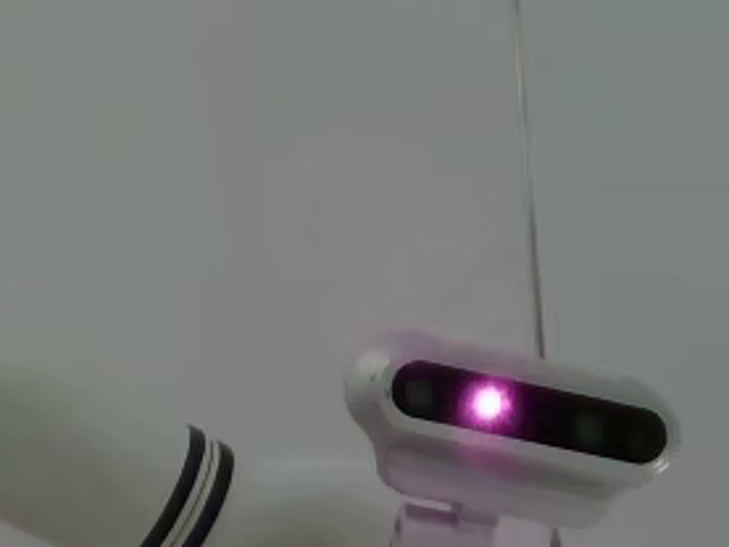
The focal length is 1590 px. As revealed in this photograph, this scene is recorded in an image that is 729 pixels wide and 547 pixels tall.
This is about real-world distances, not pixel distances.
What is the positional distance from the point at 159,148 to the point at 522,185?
0.17 meters

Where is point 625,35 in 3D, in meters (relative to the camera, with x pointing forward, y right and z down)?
(0.751, 0.124, -0.114)

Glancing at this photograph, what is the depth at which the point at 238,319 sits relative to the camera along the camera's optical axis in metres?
0.74

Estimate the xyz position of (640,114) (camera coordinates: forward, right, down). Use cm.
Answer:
(75.9, 13.3, -7.7)

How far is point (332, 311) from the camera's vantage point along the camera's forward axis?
0.74m

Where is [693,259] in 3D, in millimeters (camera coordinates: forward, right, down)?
(776, 162, -7)

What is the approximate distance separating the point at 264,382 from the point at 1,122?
168 millimetres

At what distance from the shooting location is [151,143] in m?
0.73

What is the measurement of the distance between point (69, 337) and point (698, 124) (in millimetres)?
314

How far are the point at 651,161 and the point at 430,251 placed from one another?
119 mm

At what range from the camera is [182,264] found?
28.92 inches

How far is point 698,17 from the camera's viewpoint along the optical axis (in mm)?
756

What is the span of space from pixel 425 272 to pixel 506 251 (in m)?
0.04

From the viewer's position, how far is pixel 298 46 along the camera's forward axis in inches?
29.06

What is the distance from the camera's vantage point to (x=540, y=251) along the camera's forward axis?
2.501ft

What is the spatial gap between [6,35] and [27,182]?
0.222 ft

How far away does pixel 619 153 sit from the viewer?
759mm

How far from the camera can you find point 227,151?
28.97 inches
